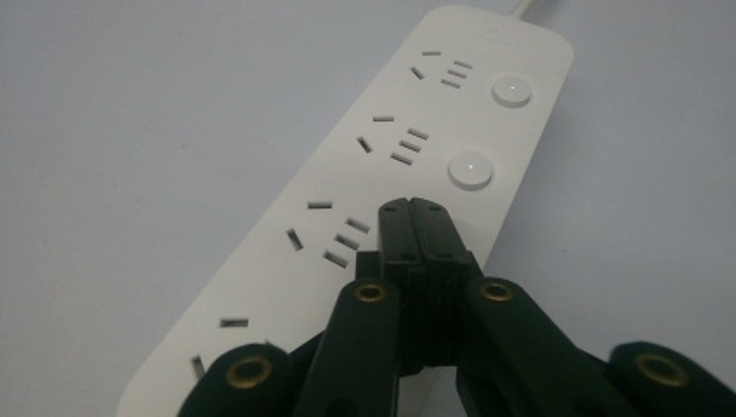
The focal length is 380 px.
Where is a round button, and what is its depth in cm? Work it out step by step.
Location: (469, 169)
Opposite edges: (448, 171), (492, 171)
Size in the image = 492 - 448 = 44 px
Real size ~ 1.4 cm
Distance = focal length * real size / size in the image = 380 * 1.4 / 44 = 12.1 cm
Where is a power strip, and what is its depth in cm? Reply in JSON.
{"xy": [433, 139], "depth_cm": 13.3}
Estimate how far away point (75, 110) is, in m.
0.189
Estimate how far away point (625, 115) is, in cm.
17.9
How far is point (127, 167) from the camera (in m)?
0.168
